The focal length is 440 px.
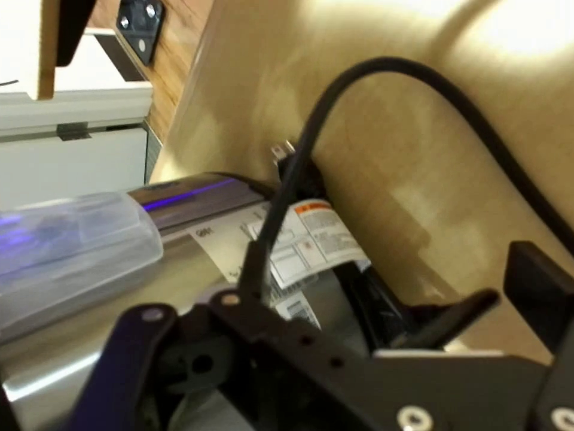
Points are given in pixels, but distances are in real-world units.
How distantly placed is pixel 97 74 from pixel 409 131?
6.703 feet

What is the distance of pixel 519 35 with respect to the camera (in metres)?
0.205

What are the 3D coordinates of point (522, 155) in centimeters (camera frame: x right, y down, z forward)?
(11.9, -3.0, 21.7)

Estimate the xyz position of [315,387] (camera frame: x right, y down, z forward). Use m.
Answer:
(0.005, 0.031, 0.080)

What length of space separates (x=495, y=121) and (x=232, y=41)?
217 millimetres

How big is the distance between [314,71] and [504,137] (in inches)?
5.32

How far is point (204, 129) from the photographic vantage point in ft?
1.334

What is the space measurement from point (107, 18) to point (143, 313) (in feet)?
8.038

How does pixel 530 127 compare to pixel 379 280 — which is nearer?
pixel 530 127

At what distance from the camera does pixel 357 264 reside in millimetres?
261

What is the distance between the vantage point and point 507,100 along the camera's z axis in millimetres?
216

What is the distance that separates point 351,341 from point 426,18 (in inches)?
7.24

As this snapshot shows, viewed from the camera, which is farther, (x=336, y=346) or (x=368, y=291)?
(x=368, y=291)

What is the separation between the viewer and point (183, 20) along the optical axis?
176.5 cm

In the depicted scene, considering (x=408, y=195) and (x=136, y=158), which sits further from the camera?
(x=136, y=158)

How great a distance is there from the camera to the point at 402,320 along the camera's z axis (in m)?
0.250

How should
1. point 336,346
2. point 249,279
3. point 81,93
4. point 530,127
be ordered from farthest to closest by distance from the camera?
point 81,93, point 530,127, point 249,279, point 336,346

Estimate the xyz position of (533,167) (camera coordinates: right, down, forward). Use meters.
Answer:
(0.124, -0.024, 0.214)

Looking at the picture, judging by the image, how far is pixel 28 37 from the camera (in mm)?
531

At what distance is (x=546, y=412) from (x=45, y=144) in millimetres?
2239

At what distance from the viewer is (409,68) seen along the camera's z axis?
0.790 feet

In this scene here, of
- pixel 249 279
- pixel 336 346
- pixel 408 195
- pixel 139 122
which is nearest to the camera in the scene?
pixel 336 346

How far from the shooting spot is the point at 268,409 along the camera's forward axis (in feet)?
0.326
